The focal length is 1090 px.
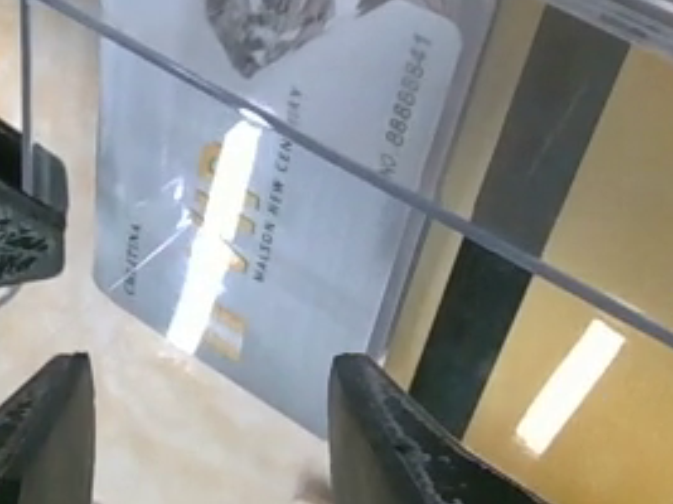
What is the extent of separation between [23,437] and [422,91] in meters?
0.070

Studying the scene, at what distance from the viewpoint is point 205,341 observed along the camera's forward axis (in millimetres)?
200

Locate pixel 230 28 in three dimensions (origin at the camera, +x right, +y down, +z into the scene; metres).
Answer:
(-0.016, -0.032, 0.155)

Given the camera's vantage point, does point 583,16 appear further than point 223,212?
No

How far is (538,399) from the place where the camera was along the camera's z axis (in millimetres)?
186

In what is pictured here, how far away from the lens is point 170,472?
287 millimetres

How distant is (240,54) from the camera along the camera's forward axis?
0.513 feet

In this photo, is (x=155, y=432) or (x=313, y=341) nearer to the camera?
(x=313, y=341)

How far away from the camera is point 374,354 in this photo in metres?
0.183

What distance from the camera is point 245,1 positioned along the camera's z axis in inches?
5.98

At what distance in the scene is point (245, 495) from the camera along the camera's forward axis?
0.272 metres

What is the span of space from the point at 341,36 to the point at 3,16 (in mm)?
112

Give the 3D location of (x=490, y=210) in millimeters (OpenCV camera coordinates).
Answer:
(23, -6, 170)

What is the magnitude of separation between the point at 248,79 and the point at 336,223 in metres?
0.026

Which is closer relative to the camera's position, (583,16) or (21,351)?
(583,16)

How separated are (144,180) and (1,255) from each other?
0.090ft

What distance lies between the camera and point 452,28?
0.139 metres

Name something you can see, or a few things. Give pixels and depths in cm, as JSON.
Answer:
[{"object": "silver-white card", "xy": [281, 147], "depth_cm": 16.2}]
